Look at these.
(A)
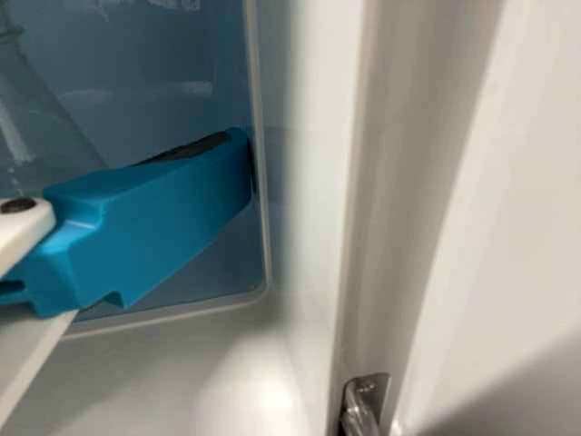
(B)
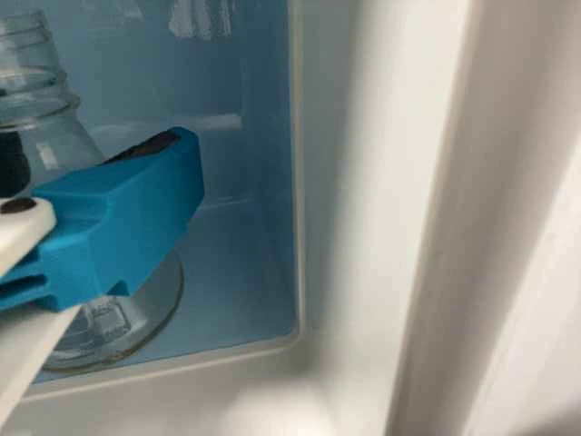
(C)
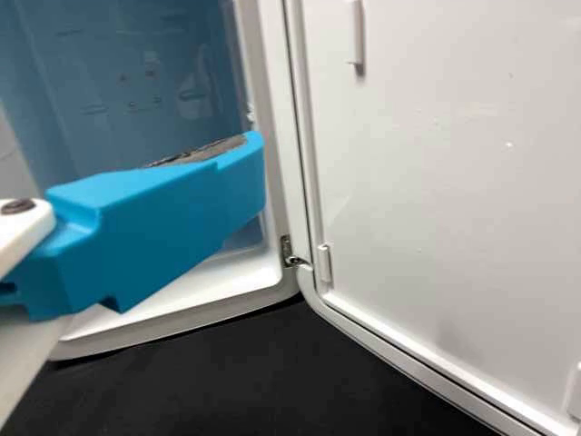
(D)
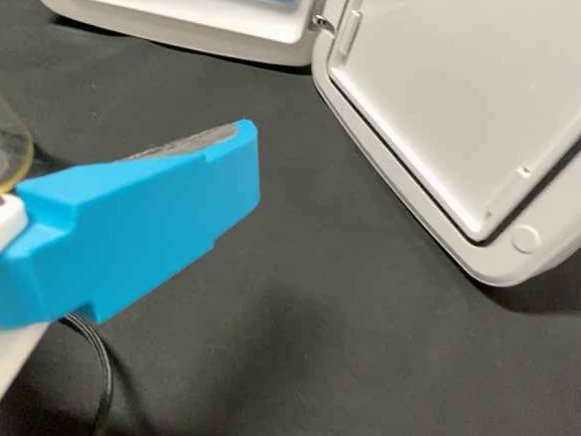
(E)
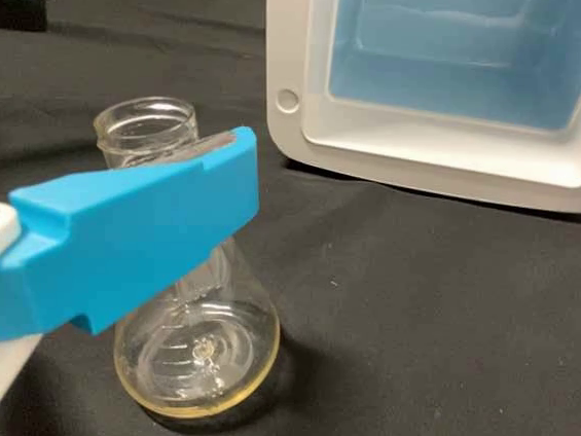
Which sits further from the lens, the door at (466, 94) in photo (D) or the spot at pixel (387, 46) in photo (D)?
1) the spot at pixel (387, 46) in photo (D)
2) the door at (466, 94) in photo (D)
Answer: 1
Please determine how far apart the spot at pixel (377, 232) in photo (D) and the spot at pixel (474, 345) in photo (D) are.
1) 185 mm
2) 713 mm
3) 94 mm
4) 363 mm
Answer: 3
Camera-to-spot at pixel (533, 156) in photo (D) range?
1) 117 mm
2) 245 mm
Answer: 2
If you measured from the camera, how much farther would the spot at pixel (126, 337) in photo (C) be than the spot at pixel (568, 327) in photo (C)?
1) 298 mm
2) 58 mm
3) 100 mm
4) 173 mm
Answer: 4
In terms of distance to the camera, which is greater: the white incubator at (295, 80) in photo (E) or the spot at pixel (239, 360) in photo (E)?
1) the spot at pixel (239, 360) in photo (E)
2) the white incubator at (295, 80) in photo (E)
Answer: 2
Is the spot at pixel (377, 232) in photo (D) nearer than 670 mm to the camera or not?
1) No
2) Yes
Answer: 2
